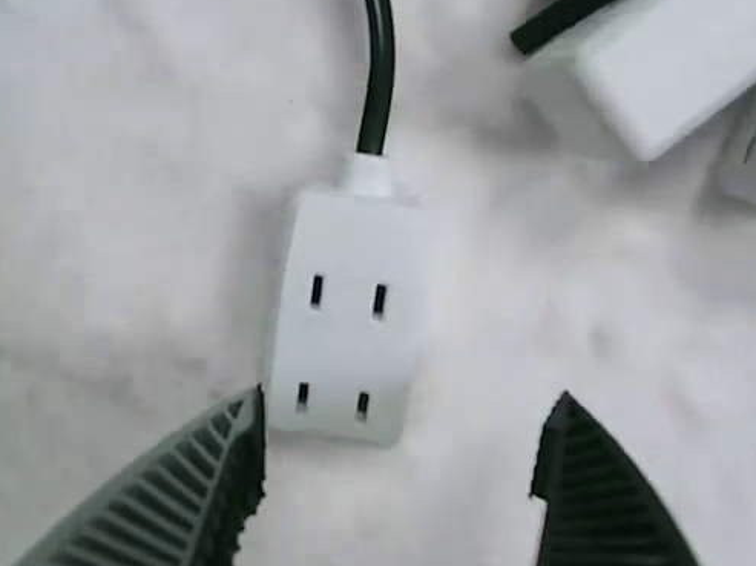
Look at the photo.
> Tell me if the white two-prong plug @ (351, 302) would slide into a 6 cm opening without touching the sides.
Yes.
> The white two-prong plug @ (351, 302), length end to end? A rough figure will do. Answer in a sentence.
The estimated length of the white two-prong plug @ (351, 302) is 6 cm.
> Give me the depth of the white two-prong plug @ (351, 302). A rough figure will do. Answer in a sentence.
The camera is separated from the white two-prong plug @ (351, 302) by 14 cm.
